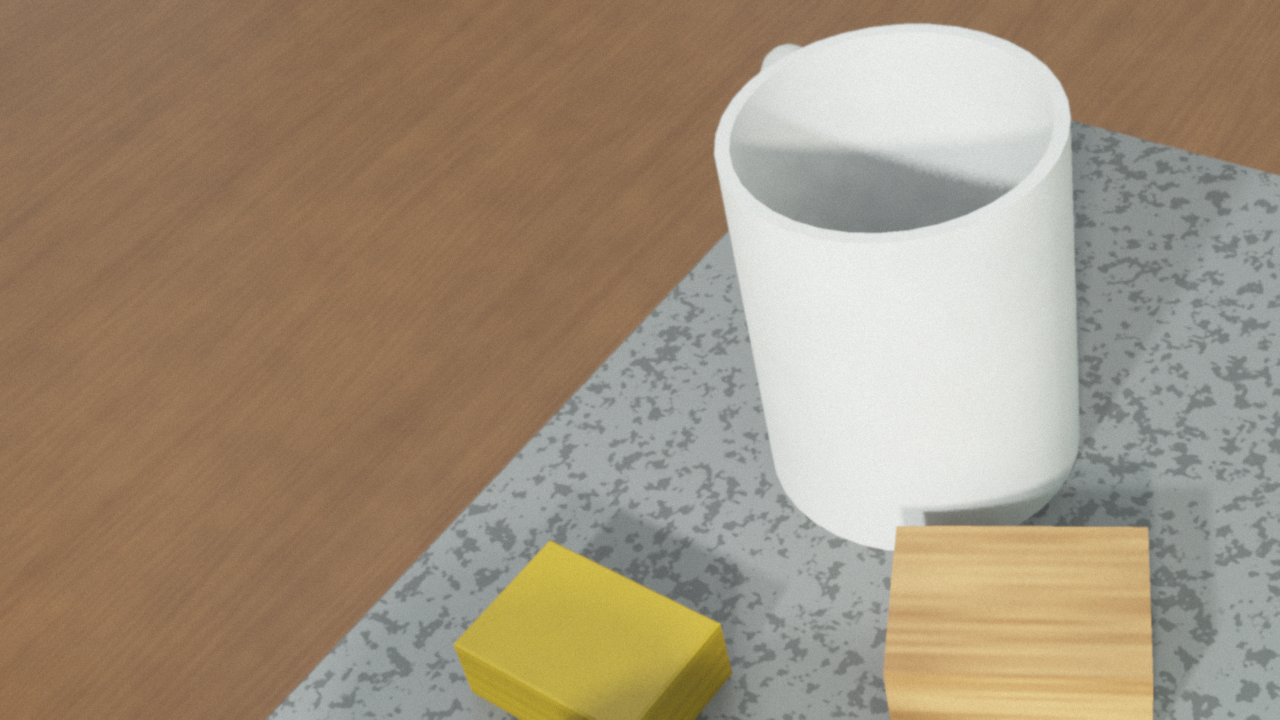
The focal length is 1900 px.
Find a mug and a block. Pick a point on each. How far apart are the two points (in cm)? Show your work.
Mug: at (916, 319), depth: about 38.2 cm
Block: at (1019, 624), depth: about 38.6 cm
Gap across the image: about 6.5 cm
Depth gap = 38.6 - 38.2 = 0.4 cm
Total distance = sqrt(gap across the image^2 + depth gap^2) = sqrt(6.5^2 + 0.4^2) = 6.5 cm
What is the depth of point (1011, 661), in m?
0.379
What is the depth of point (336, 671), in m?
0.437
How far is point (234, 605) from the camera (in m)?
1.559
